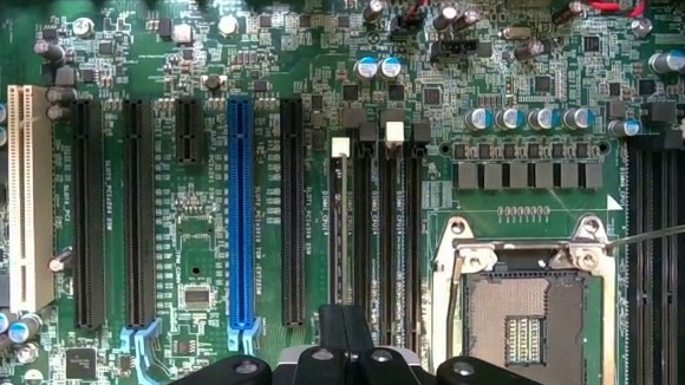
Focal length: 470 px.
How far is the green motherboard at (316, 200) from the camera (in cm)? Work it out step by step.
Real span ≈ 23.9 cm
Edge pixels: (34, 205), (626, 195)
Span in pixels = √((626 − 34)² + (205 − 195)²) = 592 px
Distance from the camera = focal length × real span / span in pixels = 470 × 23.9 / 592 = 19.0 cm
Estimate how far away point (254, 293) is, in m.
0.190
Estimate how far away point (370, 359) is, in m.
0.099
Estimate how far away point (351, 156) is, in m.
0.188
